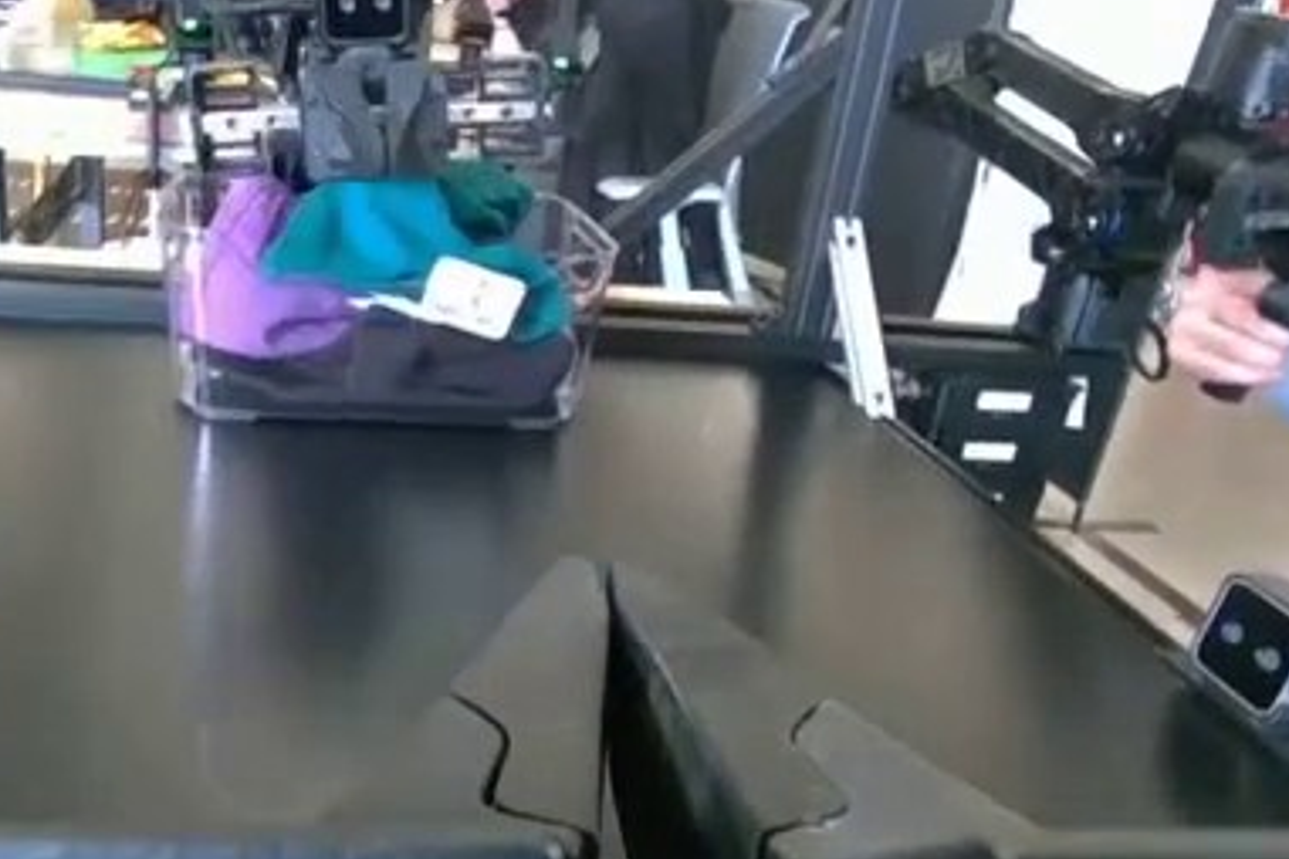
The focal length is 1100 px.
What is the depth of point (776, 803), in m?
0.061
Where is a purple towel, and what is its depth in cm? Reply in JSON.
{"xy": [245, 312], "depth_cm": 59.5}
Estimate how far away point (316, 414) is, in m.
0.623
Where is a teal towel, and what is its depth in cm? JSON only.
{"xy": [373, 231], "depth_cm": 59.0}
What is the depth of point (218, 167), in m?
0.571
